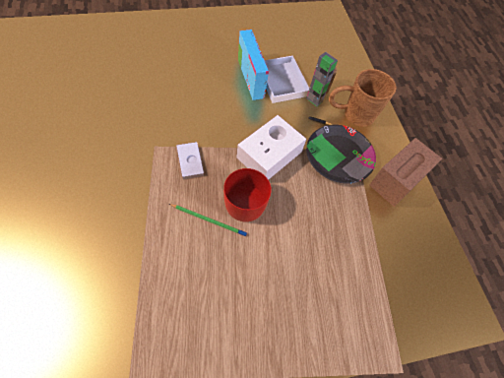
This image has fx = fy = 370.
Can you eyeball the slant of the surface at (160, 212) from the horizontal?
0°.

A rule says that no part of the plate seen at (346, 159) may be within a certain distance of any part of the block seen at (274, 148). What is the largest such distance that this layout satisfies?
0.6 centimeters.

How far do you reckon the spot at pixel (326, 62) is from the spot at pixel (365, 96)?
9.5 centimeters.

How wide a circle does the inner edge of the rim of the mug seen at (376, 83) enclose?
6.9 centimeters.

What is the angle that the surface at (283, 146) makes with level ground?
0°.

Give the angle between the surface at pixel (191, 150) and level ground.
1°.

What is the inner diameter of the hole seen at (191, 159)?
1.9 centimeters.

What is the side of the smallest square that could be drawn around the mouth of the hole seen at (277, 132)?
3.3 centimeters.

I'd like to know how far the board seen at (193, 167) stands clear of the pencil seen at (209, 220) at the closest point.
5.2 centimeters.

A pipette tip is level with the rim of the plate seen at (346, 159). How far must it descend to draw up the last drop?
1.0 centimeters.

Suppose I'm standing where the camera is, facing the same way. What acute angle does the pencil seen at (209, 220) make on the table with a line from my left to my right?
21°.

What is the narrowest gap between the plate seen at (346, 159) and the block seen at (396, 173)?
1.1 centimeters.

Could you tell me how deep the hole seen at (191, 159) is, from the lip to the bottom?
0.4 centimeters.

